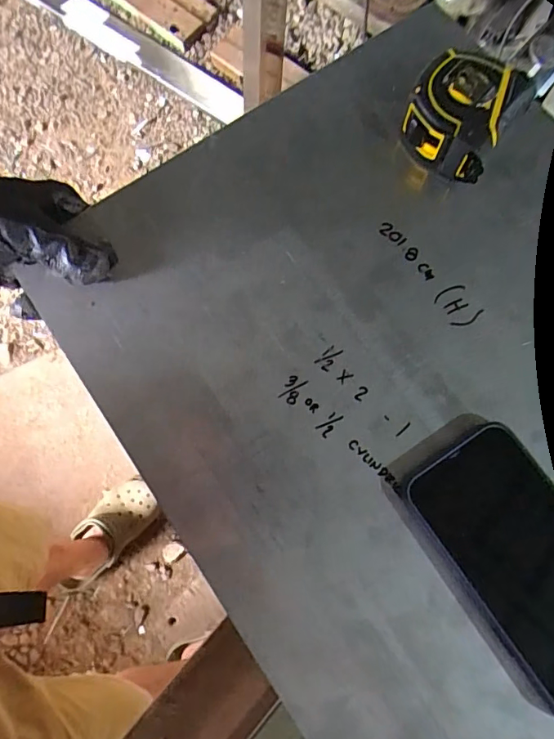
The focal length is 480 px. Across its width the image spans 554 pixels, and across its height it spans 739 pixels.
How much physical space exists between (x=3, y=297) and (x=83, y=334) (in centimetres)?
114.5

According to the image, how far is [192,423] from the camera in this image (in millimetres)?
291

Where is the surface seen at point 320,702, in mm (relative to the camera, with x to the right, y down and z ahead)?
(23, 177, 257)

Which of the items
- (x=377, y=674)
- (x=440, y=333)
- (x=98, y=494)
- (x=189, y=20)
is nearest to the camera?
(x=377, y=674)

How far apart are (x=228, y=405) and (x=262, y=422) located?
0.023 m

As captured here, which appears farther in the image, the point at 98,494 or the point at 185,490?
the point at 98,494

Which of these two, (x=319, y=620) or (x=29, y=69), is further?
(x=29, y=69)

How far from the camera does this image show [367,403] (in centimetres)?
29.4

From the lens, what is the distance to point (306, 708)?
25.7 centimetres

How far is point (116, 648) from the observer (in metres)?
1.073

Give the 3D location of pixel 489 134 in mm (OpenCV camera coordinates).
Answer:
(133, -147, 303)

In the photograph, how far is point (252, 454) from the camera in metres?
0.289

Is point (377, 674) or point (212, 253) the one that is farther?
point (212, 253)

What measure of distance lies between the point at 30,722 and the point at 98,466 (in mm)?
750

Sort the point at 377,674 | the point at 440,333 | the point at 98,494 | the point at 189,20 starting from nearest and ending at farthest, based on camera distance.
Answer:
the point at 377,674 → the point at 440,333 → the point at 98,494 → the point at 189,20

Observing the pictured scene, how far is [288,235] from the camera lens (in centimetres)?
32.3

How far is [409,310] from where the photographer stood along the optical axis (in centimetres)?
30.8

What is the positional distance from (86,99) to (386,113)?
134.7cm

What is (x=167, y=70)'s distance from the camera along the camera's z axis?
53.49 inches

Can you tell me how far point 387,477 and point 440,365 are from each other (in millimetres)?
76

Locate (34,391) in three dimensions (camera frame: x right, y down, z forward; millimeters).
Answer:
(-595, 55, 1187)

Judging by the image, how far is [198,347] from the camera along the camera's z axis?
12.05 inches

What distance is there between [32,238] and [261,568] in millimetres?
237
